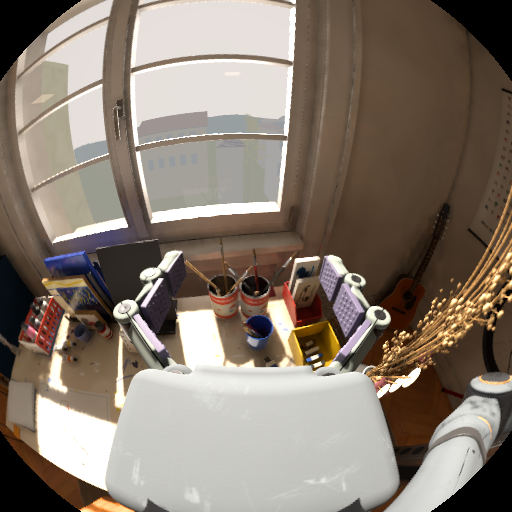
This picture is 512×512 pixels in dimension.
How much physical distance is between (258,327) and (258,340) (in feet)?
0.306

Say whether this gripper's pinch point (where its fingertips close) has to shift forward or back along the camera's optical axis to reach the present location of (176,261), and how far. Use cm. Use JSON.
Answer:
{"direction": "back", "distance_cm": 1.8}

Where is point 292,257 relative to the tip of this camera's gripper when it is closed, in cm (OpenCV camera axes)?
(10.3, -0.3, 37.1)

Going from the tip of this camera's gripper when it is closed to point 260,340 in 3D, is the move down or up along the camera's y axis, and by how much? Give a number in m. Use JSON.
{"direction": "down", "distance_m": 0.219}

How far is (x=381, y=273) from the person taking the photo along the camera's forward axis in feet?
4.061

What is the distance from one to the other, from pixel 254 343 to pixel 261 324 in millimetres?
72

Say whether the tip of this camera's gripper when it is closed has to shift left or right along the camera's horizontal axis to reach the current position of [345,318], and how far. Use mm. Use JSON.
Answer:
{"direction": "right", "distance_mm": 54}

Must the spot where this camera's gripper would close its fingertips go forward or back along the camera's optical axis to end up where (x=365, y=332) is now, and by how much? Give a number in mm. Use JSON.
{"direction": "back", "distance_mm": 67}

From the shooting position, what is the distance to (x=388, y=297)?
49.83 inches

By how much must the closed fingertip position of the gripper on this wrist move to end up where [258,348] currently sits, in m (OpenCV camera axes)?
(0.009, 0.272, 0.376)

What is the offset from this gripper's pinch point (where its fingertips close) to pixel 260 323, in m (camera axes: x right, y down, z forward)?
(0.016, 0.198, 0.403)

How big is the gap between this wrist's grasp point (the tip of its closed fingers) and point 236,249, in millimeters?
610

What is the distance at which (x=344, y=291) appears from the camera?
10.1cm

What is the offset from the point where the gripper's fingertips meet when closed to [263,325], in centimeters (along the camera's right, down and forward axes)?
(2.5, 20.5, 40.4)

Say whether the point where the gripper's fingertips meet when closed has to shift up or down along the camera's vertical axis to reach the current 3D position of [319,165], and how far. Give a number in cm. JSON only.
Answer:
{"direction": "up", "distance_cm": 33.6}

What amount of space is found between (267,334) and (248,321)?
0.088 metres

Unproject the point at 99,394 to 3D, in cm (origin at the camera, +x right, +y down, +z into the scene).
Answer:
(-50.4, 44.6, 32.7)

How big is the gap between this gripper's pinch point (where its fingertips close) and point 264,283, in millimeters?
482

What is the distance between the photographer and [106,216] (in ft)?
57.751

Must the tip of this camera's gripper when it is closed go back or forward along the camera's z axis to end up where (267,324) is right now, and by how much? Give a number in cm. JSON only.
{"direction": "forward", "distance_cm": 38.7}
